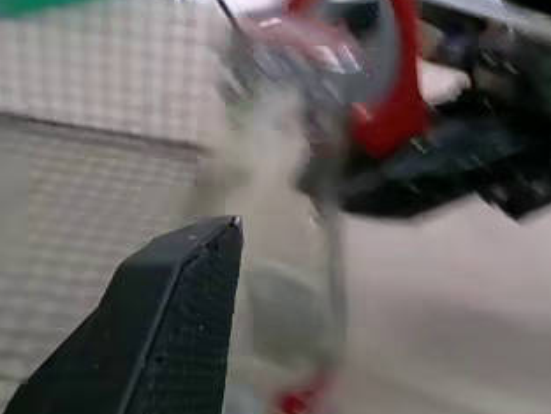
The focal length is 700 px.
- the spot at x=83, y=381 depth (from camera): 0.066 metres
- the spot at x=446, y=101 depth value: 0.230 metres
- range to the spot at x=294, y=96: 0.159 metres
- depth of the spot at x=94, y=360: 0.068 metres
- the spot at x=490, y=166 vs the spot at x=41, y=224 closest: the spot at x=490, y=166
- the spot at x=416, y=73 observed depth: 0.193 metres
